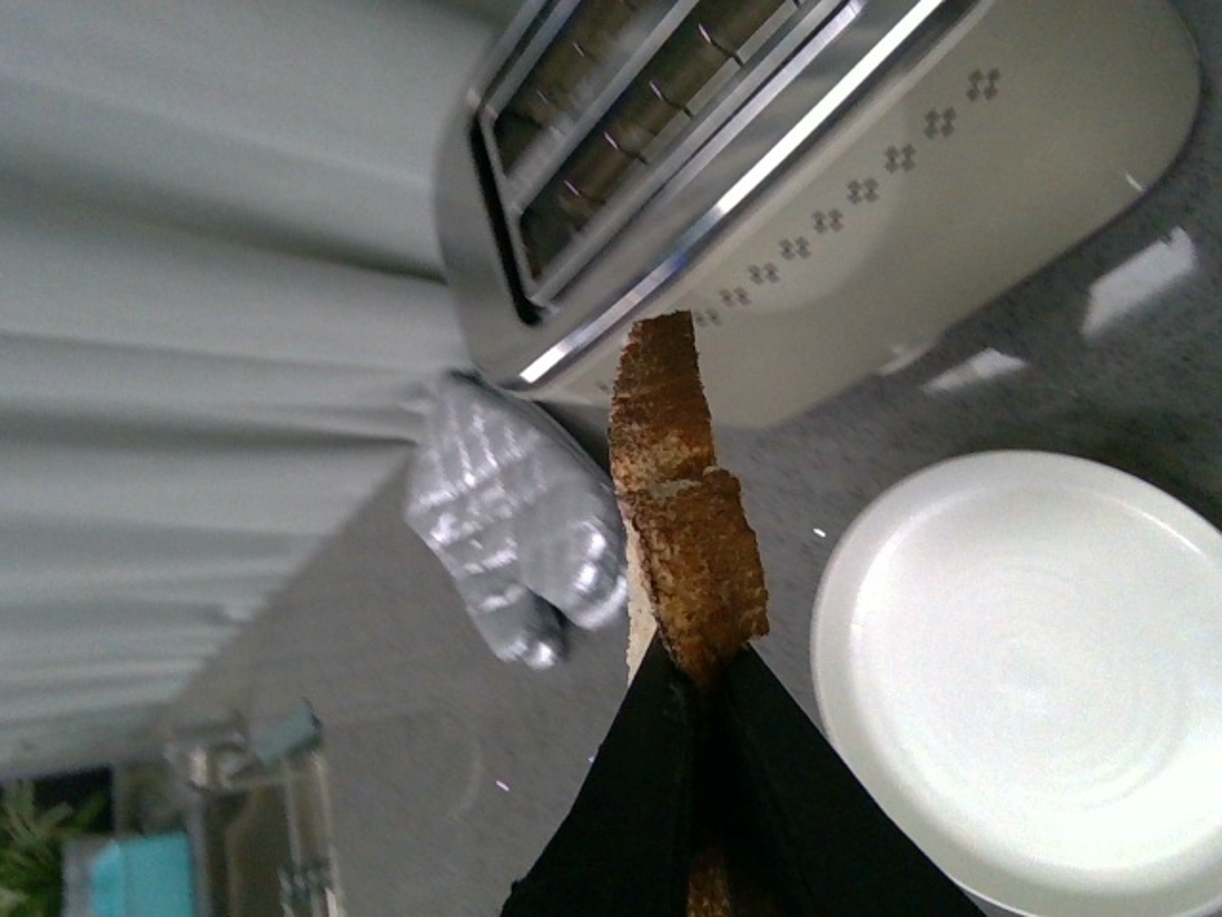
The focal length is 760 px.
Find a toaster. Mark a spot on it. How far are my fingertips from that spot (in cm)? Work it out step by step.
Where the fingertips would meet: pixel (671, 638), depth ≈ 10.0 cm
Toaster: pixel (825, 176), depth ≈ 20.8 cm
Ahead = object depth − fingertip depth = 20.8 − 10.0 = 10.8 cm
Right of the fingertips ≈ 5.1 cm
Down from the fingertips ≈ -10.3 cm
Total distance = √(ahead² + right² + down²) = √(10.8² + 5.1² + (-10.3)²) = 15.8 cm
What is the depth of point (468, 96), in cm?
31.8
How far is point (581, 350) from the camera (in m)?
0.265
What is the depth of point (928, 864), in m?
0.061
